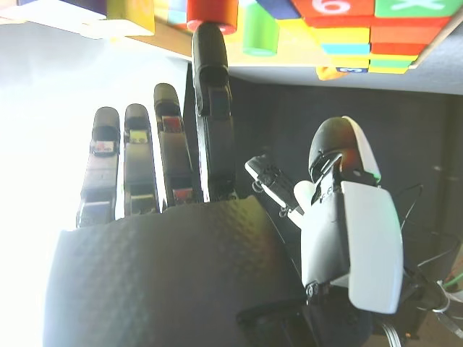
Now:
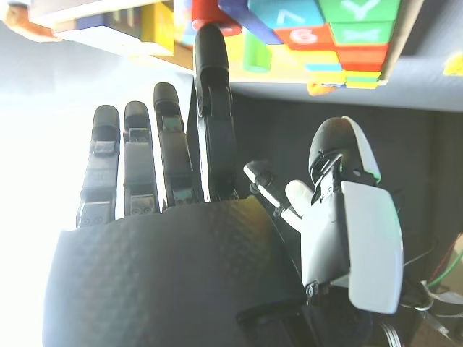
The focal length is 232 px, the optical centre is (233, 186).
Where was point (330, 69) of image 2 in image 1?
[355, 50]
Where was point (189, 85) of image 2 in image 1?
[182, 71]
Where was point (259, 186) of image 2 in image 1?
[262, 184]
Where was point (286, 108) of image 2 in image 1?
[290, 93]
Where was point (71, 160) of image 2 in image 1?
[58, 158]
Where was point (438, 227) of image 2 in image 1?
[448, 218]
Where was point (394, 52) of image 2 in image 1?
[445, 30]
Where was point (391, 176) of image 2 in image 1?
[402, 166]
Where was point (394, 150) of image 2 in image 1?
[406, 138]
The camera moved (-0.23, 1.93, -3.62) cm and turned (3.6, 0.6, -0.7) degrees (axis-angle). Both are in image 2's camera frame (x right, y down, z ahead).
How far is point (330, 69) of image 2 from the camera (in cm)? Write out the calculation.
Same point in image 1: (355, 50)
Lens distortion: too large to triangulate
Estimated depth: about 18.7 cm
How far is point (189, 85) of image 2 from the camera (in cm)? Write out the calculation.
Same point in image 1: (182, 71)
Lens distortion: small
Corrected for the turn = (182, 71) rotated by (-3.6, -0.6, 0.7) degrees = (182, 88)
Disparity in x = 182 - 189 = -7 px, too small to triangulate
Estimated depth: about 51.9 cm
